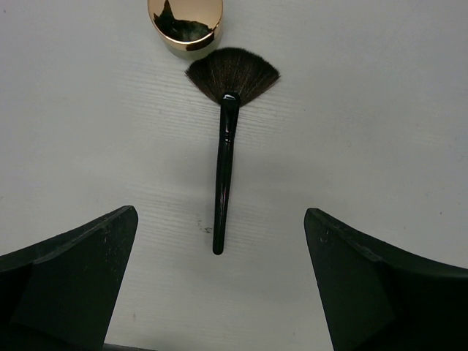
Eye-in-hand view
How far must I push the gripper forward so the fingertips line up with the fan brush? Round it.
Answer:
4 inches.
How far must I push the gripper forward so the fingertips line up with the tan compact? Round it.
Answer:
5 inches.
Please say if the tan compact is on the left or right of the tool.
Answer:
Left.
